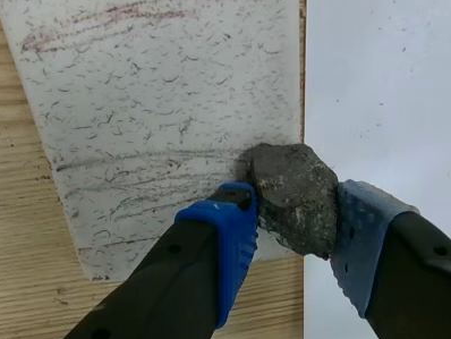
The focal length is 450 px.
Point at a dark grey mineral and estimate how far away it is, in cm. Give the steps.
Pixel: (295, 185)
Edge pixels: (260, 201), (337, 201)
Size in the image = 337 - 260 = 77 px
Real size ~ 2.2 cm
Distance = focal length * real size / size in the image = 450 * 2.2 / 77 = 12.9 cm
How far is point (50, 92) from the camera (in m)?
0.093
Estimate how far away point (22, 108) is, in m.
0.106
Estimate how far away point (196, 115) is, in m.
0.102
